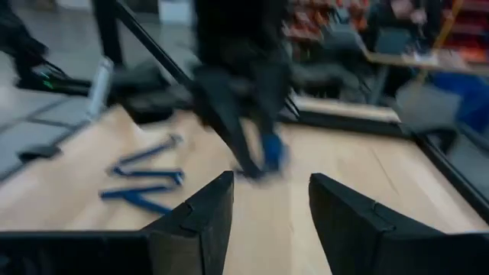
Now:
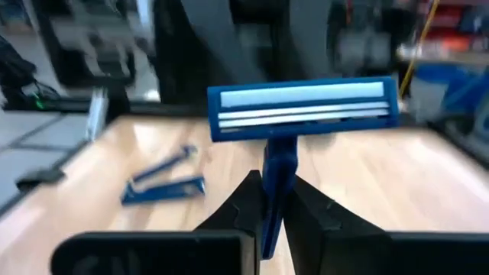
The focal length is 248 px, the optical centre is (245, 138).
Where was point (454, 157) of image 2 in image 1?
[428, 170]
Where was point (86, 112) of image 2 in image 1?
[89, 95]
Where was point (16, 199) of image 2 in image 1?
[16, 169]
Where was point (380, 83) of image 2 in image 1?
moved
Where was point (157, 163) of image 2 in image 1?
[146, 148]
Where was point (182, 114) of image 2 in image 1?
[177, 105]
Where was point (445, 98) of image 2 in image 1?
[459, 109]
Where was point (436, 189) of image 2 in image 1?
[399, 198]
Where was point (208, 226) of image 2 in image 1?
on the gripper
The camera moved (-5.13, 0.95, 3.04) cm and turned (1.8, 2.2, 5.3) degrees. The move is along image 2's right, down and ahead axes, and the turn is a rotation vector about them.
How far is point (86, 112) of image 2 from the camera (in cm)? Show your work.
Match in image 1: (89, 95)
Lens distortion: small
Without the rotation = (89, 95) rotated by (-1.8, -2.2, -5.3) degrees = (73, 117)
Shift in x = 73 - 86 = -13 px
Pixels from centre = 73 - 245 = -172 px
Depth = (focal length * move right - pixels from centre * move ahead) / shift = (248 * (-5.13) - (-172) * 3.04) / (-13) = (-1272.24 - (-522.88)) / (-13) = -749.36 / (-13) = 57.6 cm
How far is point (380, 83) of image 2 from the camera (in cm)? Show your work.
Match in image 1: it moved, so can't triangulate
Depth: about 6.2 cm
